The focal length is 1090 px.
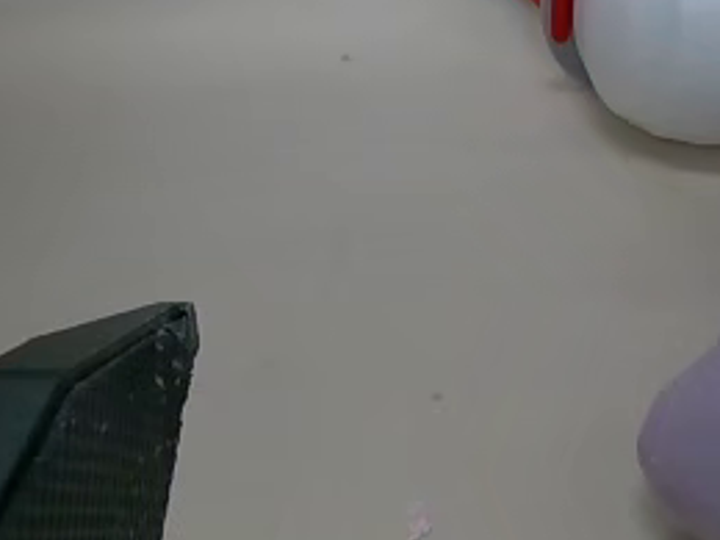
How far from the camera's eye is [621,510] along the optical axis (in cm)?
14.1

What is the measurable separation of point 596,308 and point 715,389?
0.111 ft

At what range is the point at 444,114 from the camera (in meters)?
0.216

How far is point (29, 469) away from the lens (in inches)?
2.66

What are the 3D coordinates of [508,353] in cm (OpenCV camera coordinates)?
(2.3, 1.3, 16.4)

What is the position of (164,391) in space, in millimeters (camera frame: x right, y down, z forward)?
(-17, 11, 96)

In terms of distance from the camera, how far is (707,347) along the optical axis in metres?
0.160

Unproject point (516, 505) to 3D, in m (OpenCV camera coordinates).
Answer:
(0.021, 0.031, 0.143)

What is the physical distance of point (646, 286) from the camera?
0.172 metres

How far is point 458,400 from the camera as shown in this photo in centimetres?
15.8

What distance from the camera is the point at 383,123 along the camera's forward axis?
8.52 inches

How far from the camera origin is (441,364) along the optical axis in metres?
0.164

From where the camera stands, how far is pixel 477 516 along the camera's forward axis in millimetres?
142
